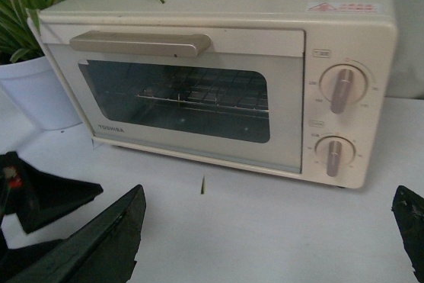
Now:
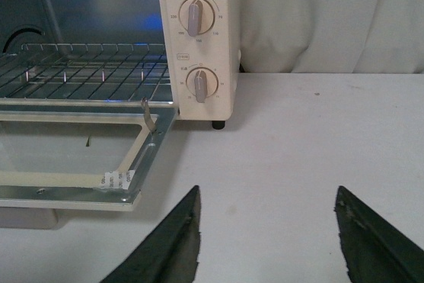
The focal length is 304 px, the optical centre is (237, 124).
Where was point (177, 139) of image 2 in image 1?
[295, 196]
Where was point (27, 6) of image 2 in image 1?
hidden
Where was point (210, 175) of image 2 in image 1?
[335, 262]
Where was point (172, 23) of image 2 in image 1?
[309, 89]
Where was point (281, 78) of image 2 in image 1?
[417, 109]
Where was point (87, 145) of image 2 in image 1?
[202, 192]
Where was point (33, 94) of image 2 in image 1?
[152, 125]
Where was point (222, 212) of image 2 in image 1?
out of view
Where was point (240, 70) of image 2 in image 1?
hidden
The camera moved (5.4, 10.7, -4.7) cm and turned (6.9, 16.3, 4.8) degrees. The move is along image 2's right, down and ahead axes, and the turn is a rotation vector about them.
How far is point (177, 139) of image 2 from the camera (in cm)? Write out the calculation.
Same point in image 1: (295, 196)
Lens distortion: small
Corrected for the turn = (295, 196) rotated by (-6.9, -16.3, -4.8) degrees = (216, 233)
Shift in y = 233 - 139 = 94 px
Pixels from centre = 233 - 124 = 109 px
Depth = (focal length × move down - pixels from centre × move ahead) / shift = (304 × 10.7 - 109 × (-4.7)) / 94 = (3252.8 - (-512.3)) / 94 = 3765.1 / 94 = 40.1 cm
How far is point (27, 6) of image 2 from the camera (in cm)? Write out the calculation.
Same point in image 1: hidden, so can't triangulate
Depth ≈ 46.9 cm
